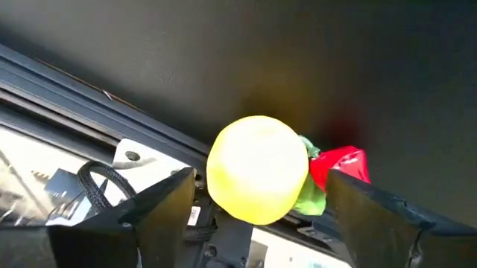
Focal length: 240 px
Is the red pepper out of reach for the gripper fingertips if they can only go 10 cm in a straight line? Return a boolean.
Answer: false
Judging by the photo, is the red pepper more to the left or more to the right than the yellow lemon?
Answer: right
